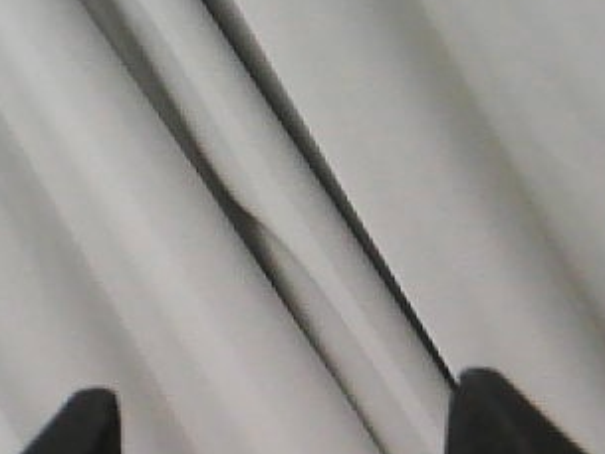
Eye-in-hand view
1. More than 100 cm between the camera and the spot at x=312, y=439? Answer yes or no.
no
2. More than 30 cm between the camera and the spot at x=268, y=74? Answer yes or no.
yes
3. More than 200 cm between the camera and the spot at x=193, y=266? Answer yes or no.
no
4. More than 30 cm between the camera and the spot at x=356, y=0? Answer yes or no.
yes
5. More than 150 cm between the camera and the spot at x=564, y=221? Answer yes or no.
no
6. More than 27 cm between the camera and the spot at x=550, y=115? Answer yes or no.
yes
